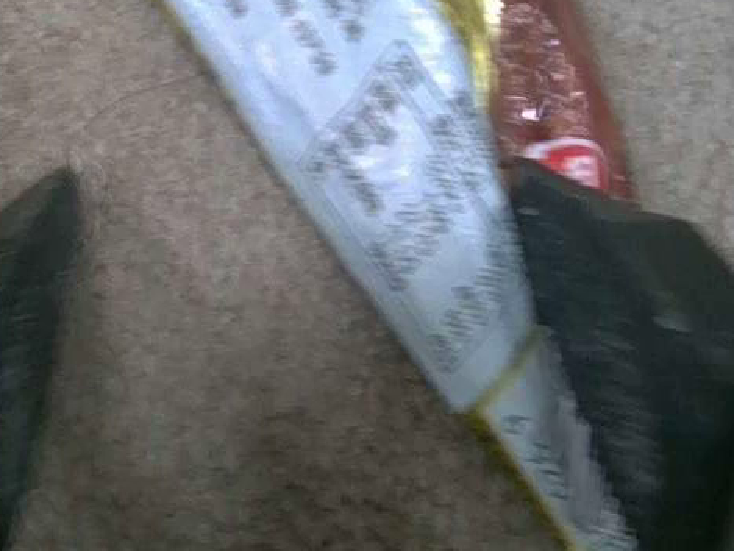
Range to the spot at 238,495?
Roughly 13.0 cm.

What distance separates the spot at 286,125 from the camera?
About 12.6 cm from the camera.

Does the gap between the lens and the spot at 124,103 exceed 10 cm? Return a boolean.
true

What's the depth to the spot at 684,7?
Roughly 17.1 cm.

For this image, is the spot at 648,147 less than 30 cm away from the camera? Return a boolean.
true

